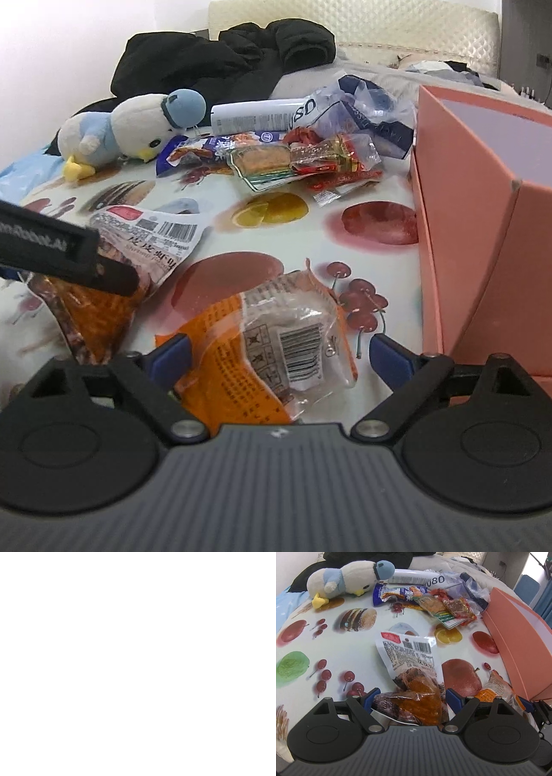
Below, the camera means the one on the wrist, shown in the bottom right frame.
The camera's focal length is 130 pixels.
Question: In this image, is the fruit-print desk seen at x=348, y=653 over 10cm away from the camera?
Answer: yes

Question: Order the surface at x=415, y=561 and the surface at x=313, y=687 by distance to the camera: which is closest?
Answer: the surface at x=313, y=687

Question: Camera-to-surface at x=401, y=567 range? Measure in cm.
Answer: 45.7cm

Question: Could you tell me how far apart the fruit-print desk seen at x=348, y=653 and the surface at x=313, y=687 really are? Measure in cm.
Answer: 8.5cm

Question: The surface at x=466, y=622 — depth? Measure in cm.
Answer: 30.5cm

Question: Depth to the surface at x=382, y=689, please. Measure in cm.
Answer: 17.6cm

